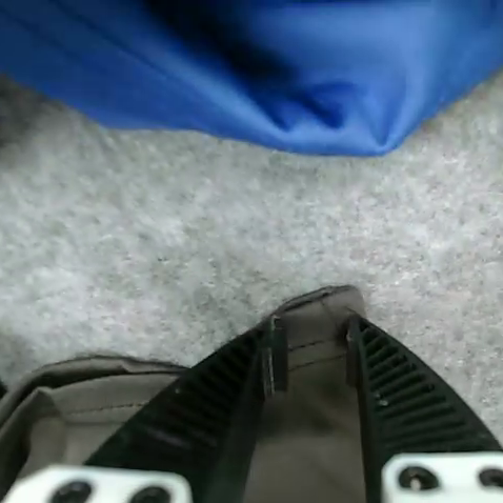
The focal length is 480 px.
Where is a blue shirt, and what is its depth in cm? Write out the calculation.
Position in the image: (298, 72)
Opposite edges: (9, 76), (487, 76)
Span in the image = 487 - 9 = 478 px
Physical span ≈ 9.0 cm
Distance from the camera = focal length · physical span / span in the image = 480 · 9.0 / 478 = 9.0 cm
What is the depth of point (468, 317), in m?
0.137
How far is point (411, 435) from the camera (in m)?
0.085
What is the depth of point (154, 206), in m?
0.123
